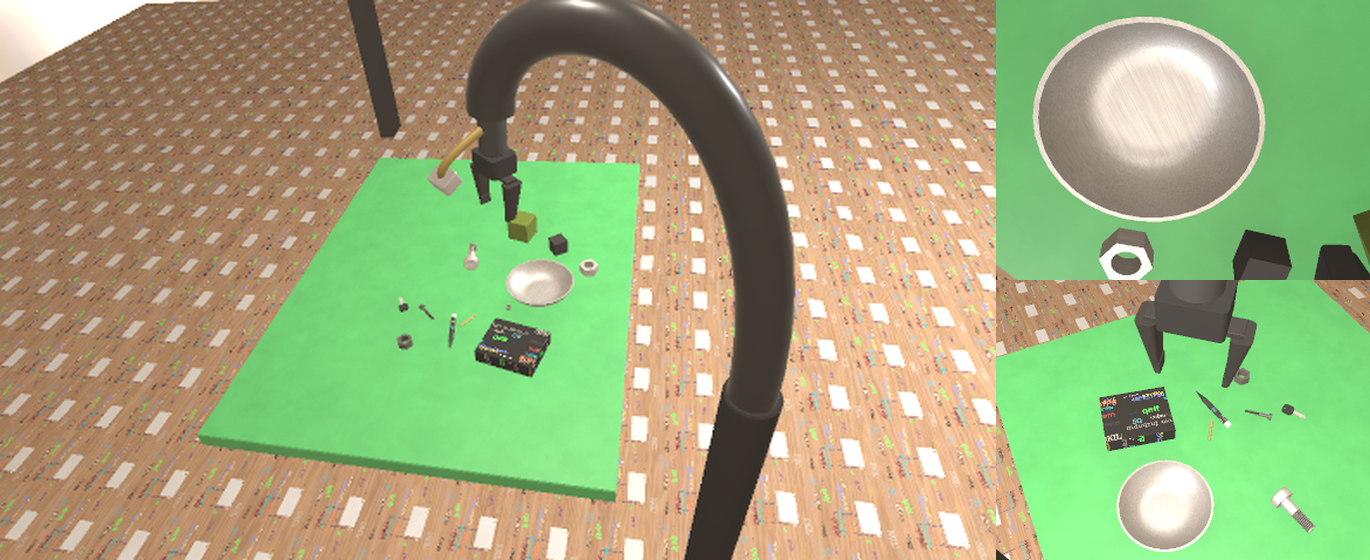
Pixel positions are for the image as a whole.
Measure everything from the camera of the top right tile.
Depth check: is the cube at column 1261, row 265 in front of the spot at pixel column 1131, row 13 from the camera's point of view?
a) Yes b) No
b) No

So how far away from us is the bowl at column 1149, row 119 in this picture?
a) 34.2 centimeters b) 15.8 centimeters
a) 34.2 centimeters

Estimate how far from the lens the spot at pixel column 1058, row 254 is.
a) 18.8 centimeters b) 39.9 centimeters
b) 39.9 centimeters

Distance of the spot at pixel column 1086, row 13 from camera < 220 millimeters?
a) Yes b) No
b) No

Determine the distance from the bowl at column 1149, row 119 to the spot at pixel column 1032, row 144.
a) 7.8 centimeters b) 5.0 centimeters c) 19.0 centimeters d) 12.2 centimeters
a) 7.8 centimeters

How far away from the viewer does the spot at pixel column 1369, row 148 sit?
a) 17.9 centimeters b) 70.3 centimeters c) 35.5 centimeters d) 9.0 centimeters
c) 35.5 centimeters

